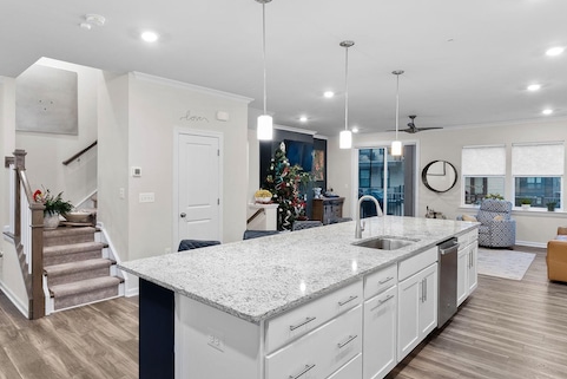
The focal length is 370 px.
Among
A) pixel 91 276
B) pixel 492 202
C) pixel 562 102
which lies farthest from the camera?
pixel 492 202

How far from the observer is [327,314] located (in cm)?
191

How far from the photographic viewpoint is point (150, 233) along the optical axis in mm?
4382

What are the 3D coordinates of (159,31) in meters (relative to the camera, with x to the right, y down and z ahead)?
(-1.06, -1.34, 3.02)

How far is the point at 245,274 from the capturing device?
2.06 metres

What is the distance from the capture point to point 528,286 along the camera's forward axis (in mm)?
5088

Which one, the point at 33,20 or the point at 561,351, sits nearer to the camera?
the point at 33,20

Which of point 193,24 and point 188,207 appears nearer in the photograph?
point 193,24

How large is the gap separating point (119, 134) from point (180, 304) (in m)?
3.10

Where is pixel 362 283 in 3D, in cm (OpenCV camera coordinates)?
(46, 56, 223)

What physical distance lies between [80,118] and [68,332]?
3.48 meters

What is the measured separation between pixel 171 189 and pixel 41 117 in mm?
2369

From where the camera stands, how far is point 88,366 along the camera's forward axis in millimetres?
2677

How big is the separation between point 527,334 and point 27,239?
16.4ft

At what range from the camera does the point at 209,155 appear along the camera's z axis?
5032mm

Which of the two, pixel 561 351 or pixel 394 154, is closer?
pixel 561 351

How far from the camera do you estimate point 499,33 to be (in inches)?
129

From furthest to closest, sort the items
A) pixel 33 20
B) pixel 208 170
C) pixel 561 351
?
pixel 208 170 > pixel 561 351 > pixel 33 20

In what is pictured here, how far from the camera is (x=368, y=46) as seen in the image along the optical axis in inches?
139

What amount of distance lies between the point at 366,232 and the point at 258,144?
369cm

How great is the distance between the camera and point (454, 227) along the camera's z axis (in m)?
4.19

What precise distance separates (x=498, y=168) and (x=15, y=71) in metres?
8.99

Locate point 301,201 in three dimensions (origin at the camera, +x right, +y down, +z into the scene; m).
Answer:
(0.34, 0.23, 7.48)
